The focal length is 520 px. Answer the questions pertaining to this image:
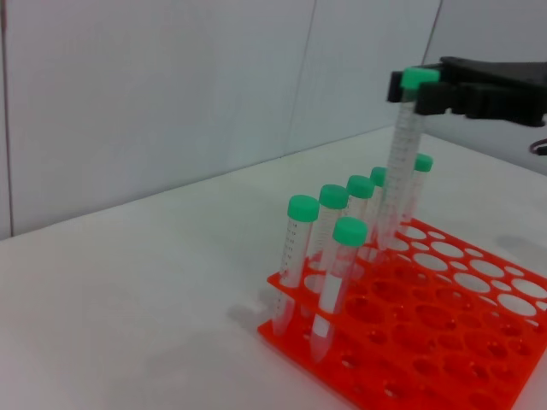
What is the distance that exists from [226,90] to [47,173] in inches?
8.84

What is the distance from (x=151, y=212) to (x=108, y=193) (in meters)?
0.046

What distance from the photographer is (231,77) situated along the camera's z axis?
59.5cm

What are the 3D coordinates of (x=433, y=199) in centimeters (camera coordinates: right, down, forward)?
(22.4, -1.0, 70.6)

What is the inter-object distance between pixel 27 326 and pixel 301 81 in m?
0.477

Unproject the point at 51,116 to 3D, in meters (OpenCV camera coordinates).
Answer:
(-0.183, -0.077, 0.445)

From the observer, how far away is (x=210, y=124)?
0.600 m

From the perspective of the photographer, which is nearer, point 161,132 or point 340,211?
point 340,211

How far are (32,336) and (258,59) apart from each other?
40.2 centimetres

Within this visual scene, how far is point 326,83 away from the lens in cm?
75.9

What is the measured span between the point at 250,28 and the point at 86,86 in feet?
0.697

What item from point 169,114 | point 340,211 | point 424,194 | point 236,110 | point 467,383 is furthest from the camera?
point 424,194

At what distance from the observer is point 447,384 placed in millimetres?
317

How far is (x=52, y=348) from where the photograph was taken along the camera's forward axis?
1.137 ft

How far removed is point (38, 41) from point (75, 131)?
0.280 ft

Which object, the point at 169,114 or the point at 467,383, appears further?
the point at 169,114

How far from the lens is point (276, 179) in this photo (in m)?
0.669

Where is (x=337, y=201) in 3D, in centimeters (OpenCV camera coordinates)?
(4.8, -0.4, 36.3)

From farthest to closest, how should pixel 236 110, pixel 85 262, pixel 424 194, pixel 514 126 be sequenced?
pixel 514 126 → pixel 424 194 → pixel 236 110 → pixel 85 262

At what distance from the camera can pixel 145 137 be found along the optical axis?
1.750ft

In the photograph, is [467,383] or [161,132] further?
[161,132]

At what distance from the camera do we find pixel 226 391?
13.32 inches

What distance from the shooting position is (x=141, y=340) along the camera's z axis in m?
0.368
